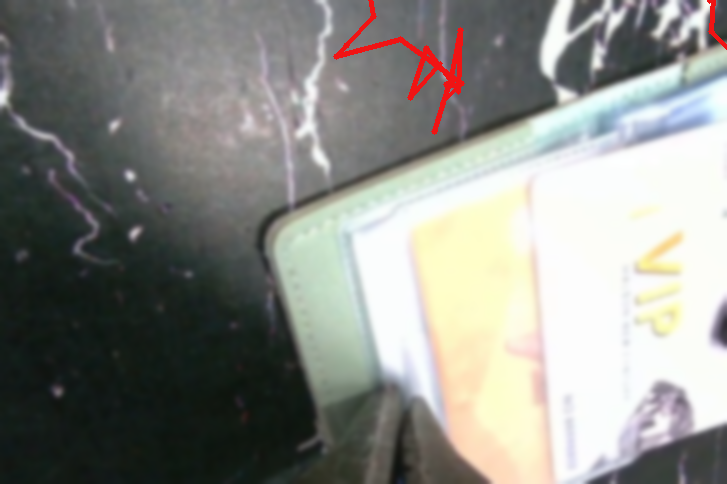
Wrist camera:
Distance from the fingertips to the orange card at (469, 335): 22 millimetres.
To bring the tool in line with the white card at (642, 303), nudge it right.
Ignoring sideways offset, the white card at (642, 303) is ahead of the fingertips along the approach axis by 25 millimetres.
